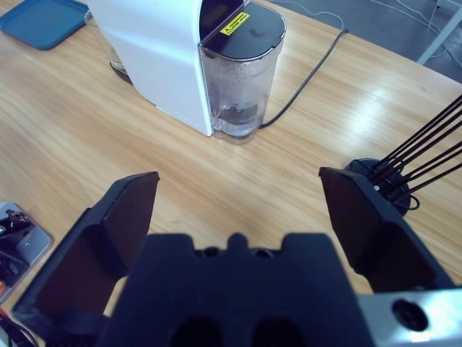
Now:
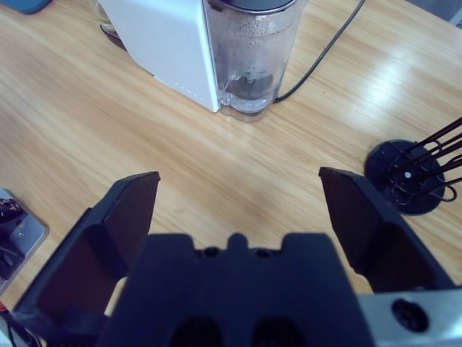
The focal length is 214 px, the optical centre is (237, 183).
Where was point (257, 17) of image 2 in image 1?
[240, 63]
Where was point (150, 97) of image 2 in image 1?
[152, 124]
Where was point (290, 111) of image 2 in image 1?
[274, 135]
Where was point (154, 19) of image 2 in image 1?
[160, 62]
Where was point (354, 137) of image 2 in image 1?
[329, 157]
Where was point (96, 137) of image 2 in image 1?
[102, 157]
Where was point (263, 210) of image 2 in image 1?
[251, 220]
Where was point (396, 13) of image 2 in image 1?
[363, 53]
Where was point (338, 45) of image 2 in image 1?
[314, 81]
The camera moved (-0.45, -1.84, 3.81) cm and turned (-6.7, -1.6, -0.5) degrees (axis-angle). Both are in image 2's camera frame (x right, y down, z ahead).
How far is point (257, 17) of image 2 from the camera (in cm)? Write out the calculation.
Same point in image 1: (240, 63)
Lens distortion: small
Without the rotation = (240, 63) rotated by (6.7, 1.6, 0.5) degrees = (248, 28)
Parallax in y = 28 - 17 = 11 px
Pixels from centre = 28 - 183 = -155 px
Depth = (focal length · move down - pixels from centre · move ahead) / parallax = (214 · (-1.84) - (-155) · 3.81) / 11 = (-393.76 - (-590.55)) / 11 = 196.79 / 11 = 17.9 cm
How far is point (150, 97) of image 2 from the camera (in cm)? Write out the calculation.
Same point in image 1: (152, 124)
Lens distortion: small
Without the rotation = (152, 124) rotated by (6.7, 1.6, 0.5) degrees = (156, 96)
Parallax in x = 156 - 150 = 6 px, too small to triangulate
Depth by eye ≈ 34.3 cm
